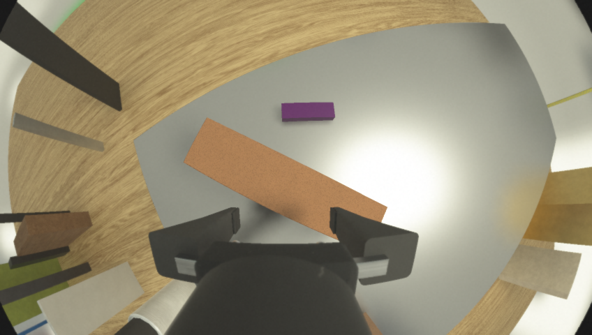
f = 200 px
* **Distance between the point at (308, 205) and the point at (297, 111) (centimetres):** 15
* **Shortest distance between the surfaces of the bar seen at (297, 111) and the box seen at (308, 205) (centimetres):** 6
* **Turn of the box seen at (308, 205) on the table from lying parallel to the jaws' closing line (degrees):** 26
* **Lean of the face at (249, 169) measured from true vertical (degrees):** 90
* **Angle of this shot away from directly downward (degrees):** 7
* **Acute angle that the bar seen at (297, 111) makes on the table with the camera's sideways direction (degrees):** 4
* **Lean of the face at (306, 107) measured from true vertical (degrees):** 90
